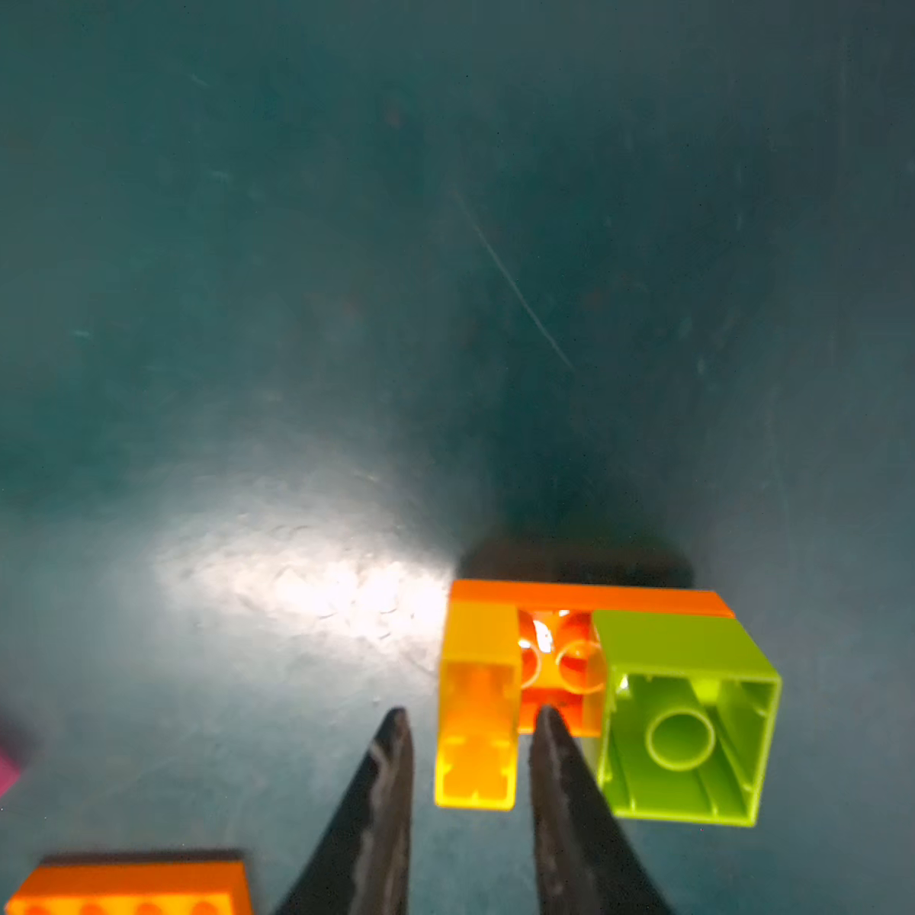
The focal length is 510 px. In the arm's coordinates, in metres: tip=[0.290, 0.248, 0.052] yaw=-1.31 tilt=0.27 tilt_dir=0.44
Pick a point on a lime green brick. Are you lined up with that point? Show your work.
Lime green brick: pixel (694, 688)
Spot straight below the gripper: (466, 726)
Gap right in the picture ≈ 0.046 m
Gap up in the picture ≈ 0.004 m
Picture right, in the arm's axes = (cos(yaw), sin(yaw)) = (cos(-1.31), sin(-1.31)) = (0.258, -0.966)
Picture up, in the arm's axes = (-sin(yaw), cos(yaw)) = (0.966, 0.258)
Move = gap right × picture right + gap up × picture up = 0.046 × (0.258, -0.966) + 0.004 × (0.966, 0.258) = (0.016, -0.043) m
Target = tip + move = (0.290, 0.248) + (0.016, -0.043) = (0.306, 0.205) m
Distance to move = √(0.016² + (-0.043)²) = 0.046 m
Lined up (within 0.02 m)? 0.046 ≥ 0.02, so no
